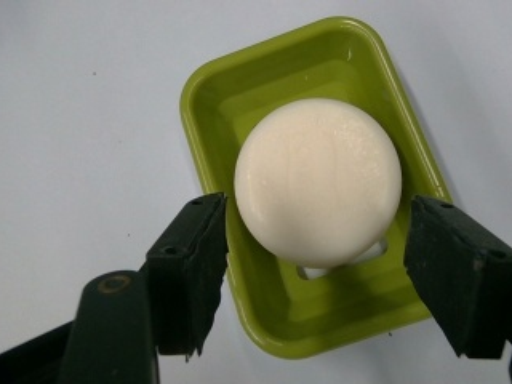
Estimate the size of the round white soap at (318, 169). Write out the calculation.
True size ≈ 6.3 cm
Edges: (318, 100), (318, 268)
Size in pixels = 268 - 100 = 168 px
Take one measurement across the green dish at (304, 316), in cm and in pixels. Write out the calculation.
True size ≈ 12.8 cm
Edges: (276, 37), (369, 337)
Size in pixels = √((369 - 276)² + (337 - 37)²) = 314 px
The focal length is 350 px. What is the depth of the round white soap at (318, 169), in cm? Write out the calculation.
Distance from the camera = focal length · true size / size in pixels = 350 · 6.3 / 168 = 13.1 cm
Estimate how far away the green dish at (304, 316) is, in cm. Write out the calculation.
Distance from the camera = focal length · true size / size in pixels = 350 · 12.8 / 314 = 14.3 cm
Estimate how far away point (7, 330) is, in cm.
18.3
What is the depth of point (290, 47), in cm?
15.2
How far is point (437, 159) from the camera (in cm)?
17.0
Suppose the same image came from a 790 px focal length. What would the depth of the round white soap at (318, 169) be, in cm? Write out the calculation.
Distance from the camera = focal length · true size / size in pixels = 790 · 6.3 / 168 = 29.6 cm
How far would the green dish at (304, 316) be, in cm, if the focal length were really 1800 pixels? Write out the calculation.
Distance from the camera = focal length · true size / size in pixels = 1800 · 12.8 / 314 = 73.4 cm
